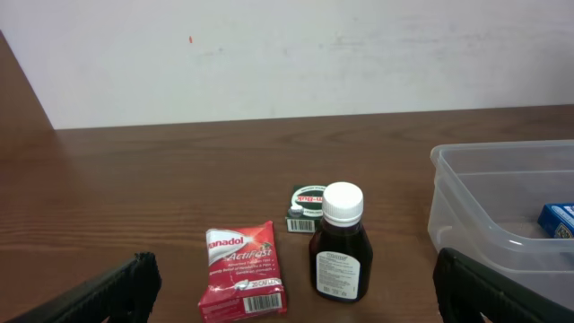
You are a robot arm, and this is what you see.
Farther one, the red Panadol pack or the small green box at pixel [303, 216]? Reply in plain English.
The farther one is the small green box.
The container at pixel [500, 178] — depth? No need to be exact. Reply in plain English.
Roughly 30 cm.
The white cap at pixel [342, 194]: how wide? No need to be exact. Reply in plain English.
Best guess: 3 cm.
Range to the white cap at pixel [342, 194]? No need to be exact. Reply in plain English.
Depth: 21 cm.
